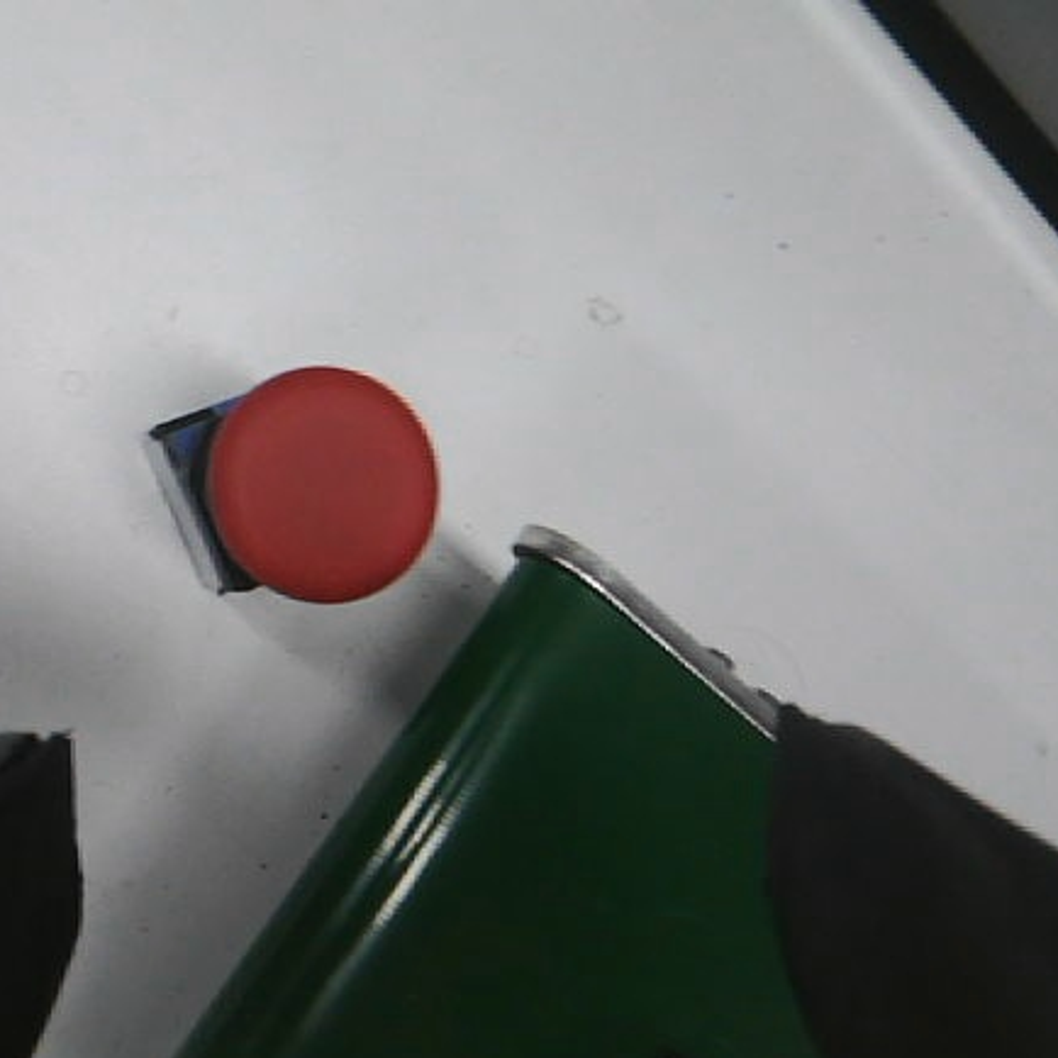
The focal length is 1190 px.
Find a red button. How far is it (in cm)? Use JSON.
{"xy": [320, 481], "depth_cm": 18.9}
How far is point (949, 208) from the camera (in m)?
0.331
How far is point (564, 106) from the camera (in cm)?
28.9
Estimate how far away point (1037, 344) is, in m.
0.342
